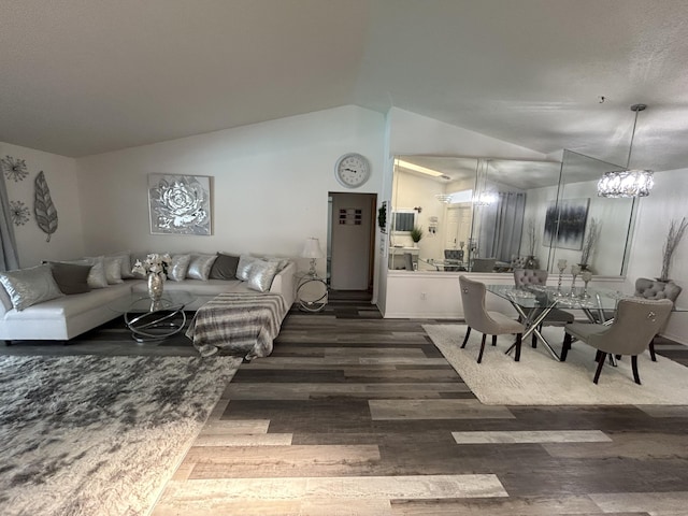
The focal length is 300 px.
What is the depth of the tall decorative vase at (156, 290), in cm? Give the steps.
Edges: (155, 272), (155, 307)
Actual size ~ 41.6 cm
Size in the image = 307 - 272 = 35 px
Depth = focal length * actual size / size in the image = 300 * 41.6 / 35 = 356.6 cm
